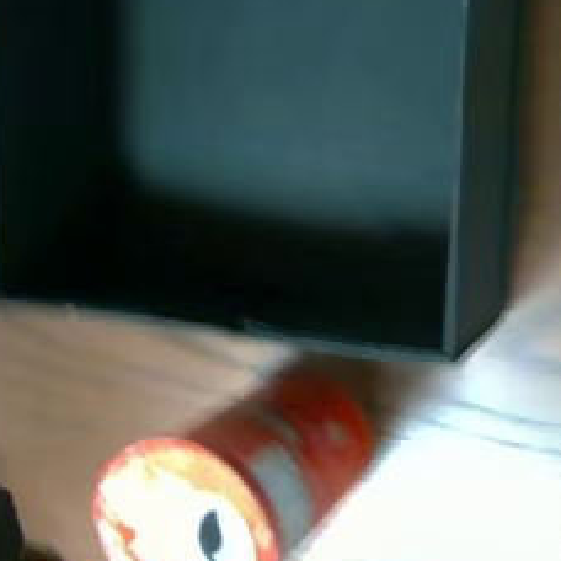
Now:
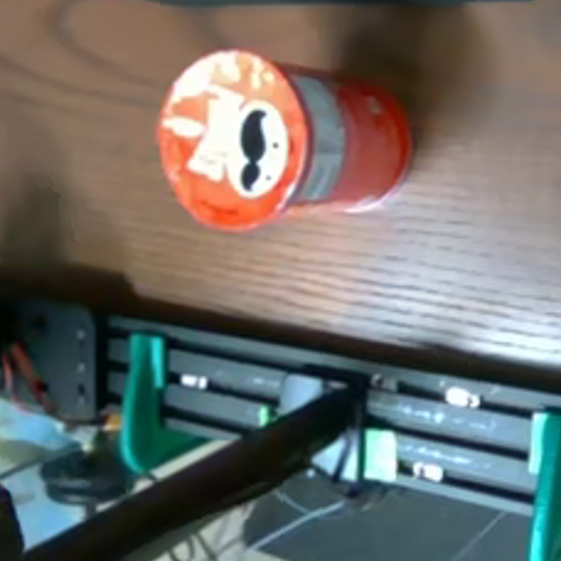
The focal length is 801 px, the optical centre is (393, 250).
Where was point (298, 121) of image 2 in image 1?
[263, 523]
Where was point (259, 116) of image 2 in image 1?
[215, 515]
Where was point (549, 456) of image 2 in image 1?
out of view
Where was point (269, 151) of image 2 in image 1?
[229, 546]
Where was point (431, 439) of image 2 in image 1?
out of view
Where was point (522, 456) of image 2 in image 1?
out of view
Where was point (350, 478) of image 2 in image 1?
out of view
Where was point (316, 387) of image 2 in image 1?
out of view
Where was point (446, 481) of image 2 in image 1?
out of view
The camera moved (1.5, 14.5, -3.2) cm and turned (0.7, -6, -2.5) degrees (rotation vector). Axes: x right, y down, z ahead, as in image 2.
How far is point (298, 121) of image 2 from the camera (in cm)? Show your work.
Same point in image 1: (263, 523)
Lens distortion: small
With the camera's turn undone = (263, 523) rotated by (-0.7, 6, 2.5) degrees = (336, 527)
Shift in y = 527 - 121 = 406 px
Pixels from centre = 527 - 250 = 277 px
Depth = (focal length · move down - pixels from centre · move ahead) / shift = (801 · 14.5 - 277 · (-3.2)) / 406 = (11614.5 - (-886.4)) / 406 = 12500.9 / 406 = 30.8 cm
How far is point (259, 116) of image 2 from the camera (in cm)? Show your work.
Same point in image 1: (215, 515)
Lens distortion: small
With the camera's turn undone = (215, 515) rotated by (-0.7, 6, 2.5) degrees = (289, 515)
Shift in y = 515 - 116 = 399 px
Pixels from centre = 515 - 250 = 265 px
Depth = (focal length · move down - pixels from centre · move ahead) / shift = (801 · 14.5 - 265 · (-3.2)) / 399 = (11614.5 - (-848)) / 399 = 12462.5 / 399 = 31.2 cm
